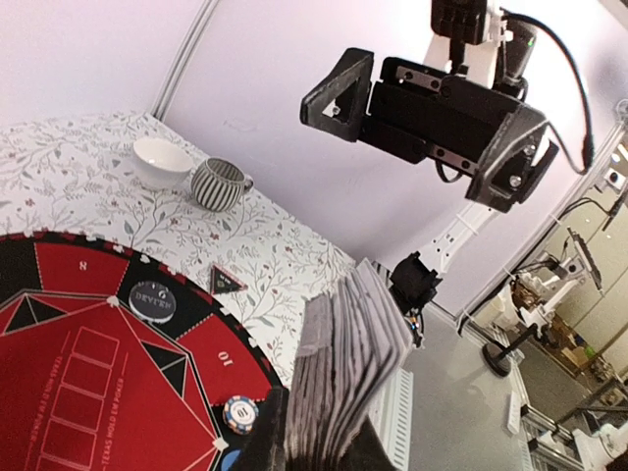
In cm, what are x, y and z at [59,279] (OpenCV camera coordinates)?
(-29.5, 5.6, 31.3)

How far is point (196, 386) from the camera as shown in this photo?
32.4cm

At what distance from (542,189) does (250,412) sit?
0.769m

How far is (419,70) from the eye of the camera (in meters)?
0.202

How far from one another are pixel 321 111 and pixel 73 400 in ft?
1.053

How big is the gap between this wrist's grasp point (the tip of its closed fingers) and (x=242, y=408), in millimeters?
266

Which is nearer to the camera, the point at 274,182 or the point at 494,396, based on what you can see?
the point at 494,396

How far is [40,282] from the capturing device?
0.293 m

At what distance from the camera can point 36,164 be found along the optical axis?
0.419m

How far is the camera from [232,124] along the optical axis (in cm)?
83.0

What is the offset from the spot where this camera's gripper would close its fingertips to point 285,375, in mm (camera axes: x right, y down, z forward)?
(-34, 136, 315)

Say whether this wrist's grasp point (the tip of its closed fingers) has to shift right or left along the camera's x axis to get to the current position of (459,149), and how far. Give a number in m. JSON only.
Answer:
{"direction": "right", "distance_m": 0.100}

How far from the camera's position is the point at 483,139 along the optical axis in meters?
0.193

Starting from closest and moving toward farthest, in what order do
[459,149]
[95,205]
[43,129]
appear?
[459,149] → [95,205] → [43,129]

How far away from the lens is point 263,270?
0.568 metres

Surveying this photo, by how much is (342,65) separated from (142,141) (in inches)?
19.33

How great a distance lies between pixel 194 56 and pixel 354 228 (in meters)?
0.636

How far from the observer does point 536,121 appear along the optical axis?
14.7cm

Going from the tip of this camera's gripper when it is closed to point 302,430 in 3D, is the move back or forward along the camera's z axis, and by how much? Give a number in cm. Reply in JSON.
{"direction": "back", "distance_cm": 2.4}

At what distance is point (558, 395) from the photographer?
263.4cm

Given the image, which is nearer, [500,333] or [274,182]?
[274,182]

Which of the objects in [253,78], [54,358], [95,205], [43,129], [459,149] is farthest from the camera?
[253,78]

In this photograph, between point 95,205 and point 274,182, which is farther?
point 274,182

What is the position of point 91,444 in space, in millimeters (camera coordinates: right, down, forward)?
(-192, 186, 208)

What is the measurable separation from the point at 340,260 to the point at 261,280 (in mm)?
258

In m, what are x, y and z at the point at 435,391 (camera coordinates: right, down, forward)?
(0.228, 0.294, 0.540)

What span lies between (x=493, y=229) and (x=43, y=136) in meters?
1.001
